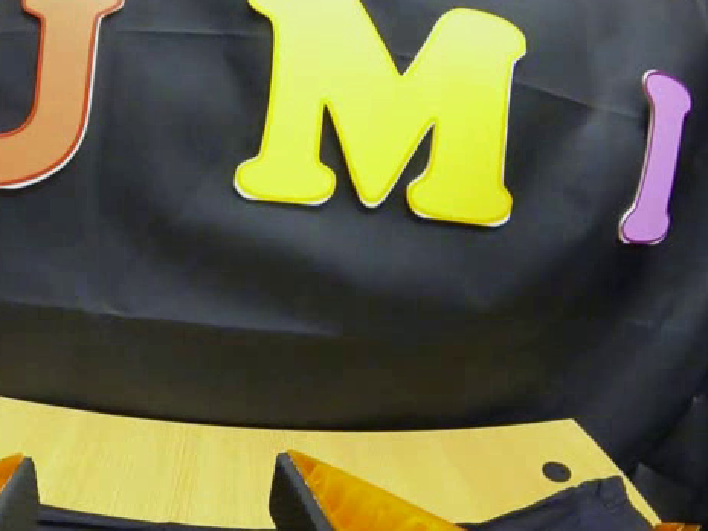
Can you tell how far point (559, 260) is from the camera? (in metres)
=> about 0.671 metres
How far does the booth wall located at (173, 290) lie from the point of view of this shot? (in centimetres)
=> about 53.2 centimetres
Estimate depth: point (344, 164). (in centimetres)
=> about 54.7 centimetres
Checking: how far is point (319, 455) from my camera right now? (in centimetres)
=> about 61.5 centimetres
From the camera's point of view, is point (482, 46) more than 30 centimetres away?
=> yes
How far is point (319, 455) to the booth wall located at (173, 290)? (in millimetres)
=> about 319 millimetres
